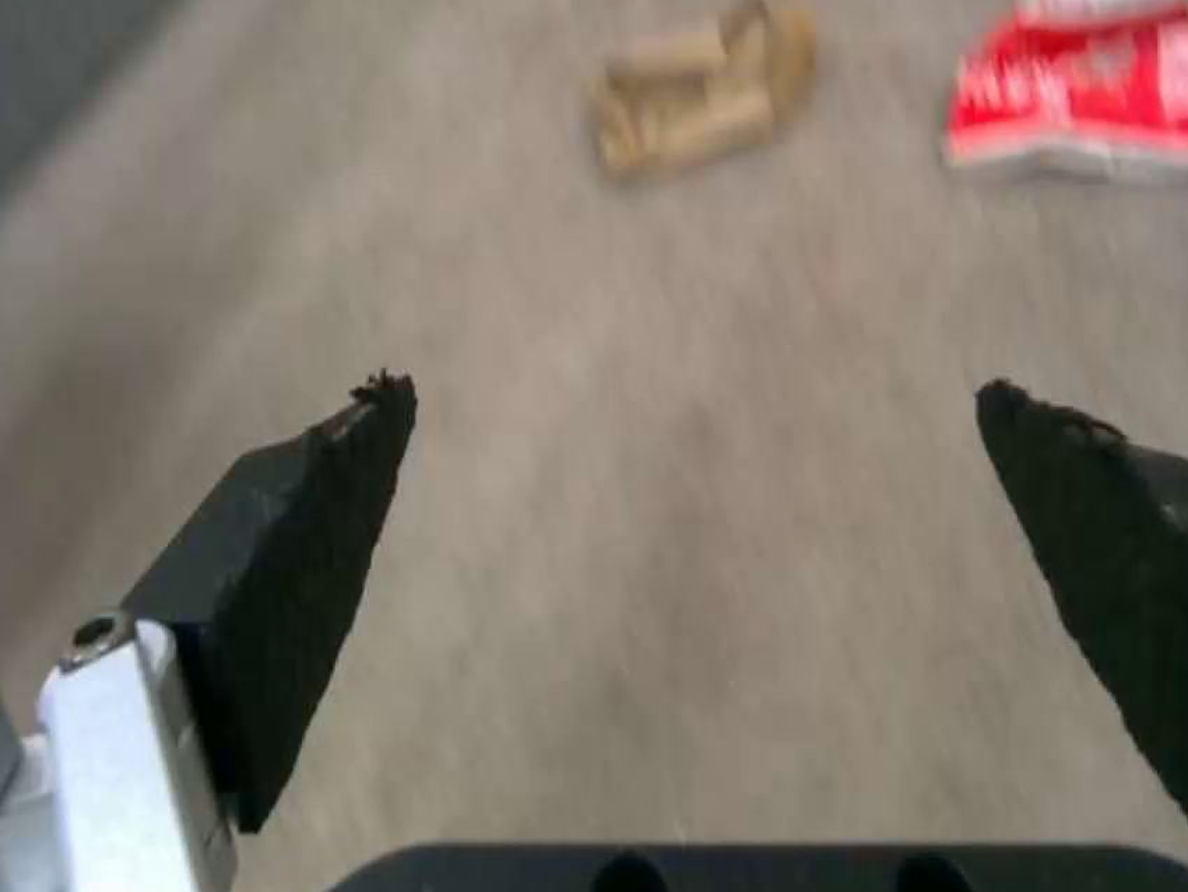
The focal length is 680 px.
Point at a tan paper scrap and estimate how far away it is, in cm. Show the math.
Location: (700, 87)
Opposite edges: (595, 141), (815, 35)
Span in the image = sqrt((815 - 595)^2 + (141 - 35)^2) = 244 px
Real span: about 18.3 cm
Distance = focal length * real span / span in the image = 680 * 18.3 / 244 = 51.0 cm
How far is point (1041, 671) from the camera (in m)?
0.352
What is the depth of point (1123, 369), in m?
0.403
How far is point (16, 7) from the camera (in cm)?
64.2
